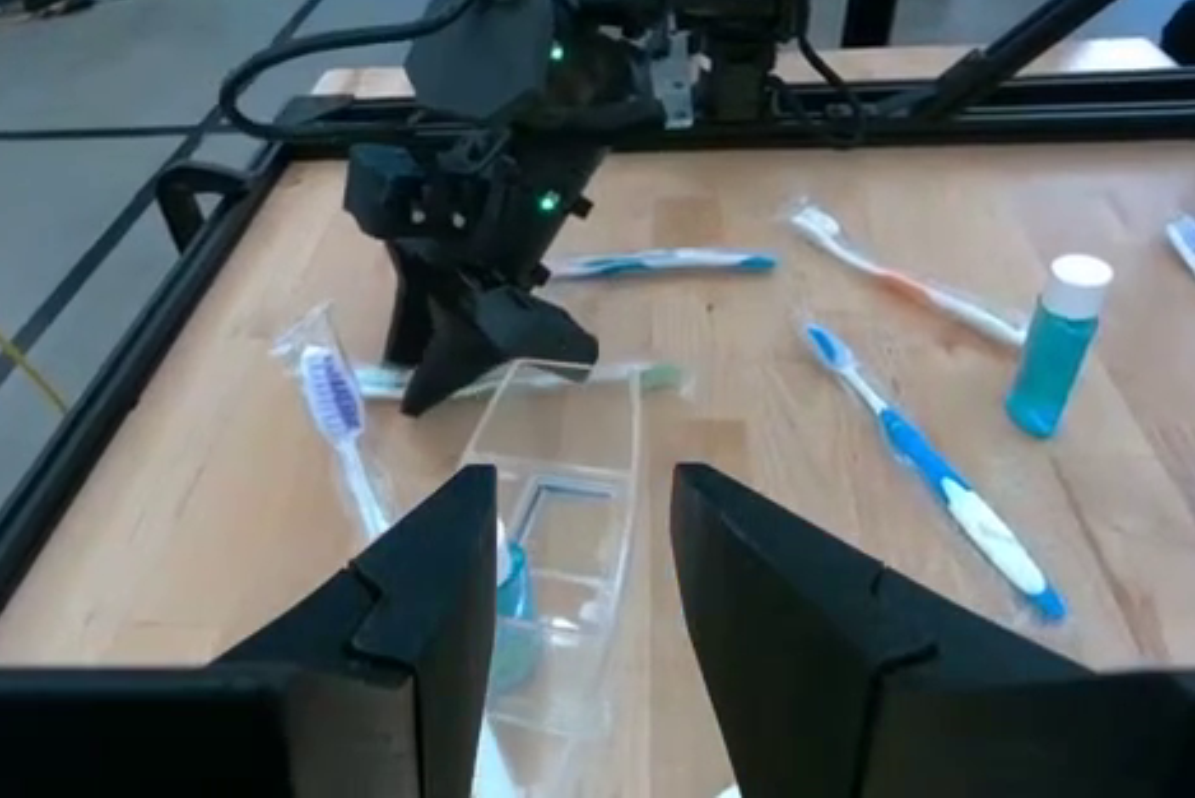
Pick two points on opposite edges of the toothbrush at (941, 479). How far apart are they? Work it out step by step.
Actual span ~ 18.1 cm
Endpoints: (805, 328), (1063, 616)
Span in pixels = sqrt((1063 - 805)**2 + (616 - 328)**2) = 387 px
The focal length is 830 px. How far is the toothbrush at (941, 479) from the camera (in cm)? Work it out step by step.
Distance = focal length * actual span / span in pixels = 830 * 18.1 / 387 = 38.8 cm
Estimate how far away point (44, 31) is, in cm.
354.6
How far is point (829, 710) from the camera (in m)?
0.065
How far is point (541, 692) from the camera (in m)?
0.330
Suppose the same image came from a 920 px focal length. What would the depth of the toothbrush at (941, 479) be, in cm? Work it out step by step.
Distance = focal length * actual span / span in pixels = 920 * 18.1 / 387 = 43.0 cm
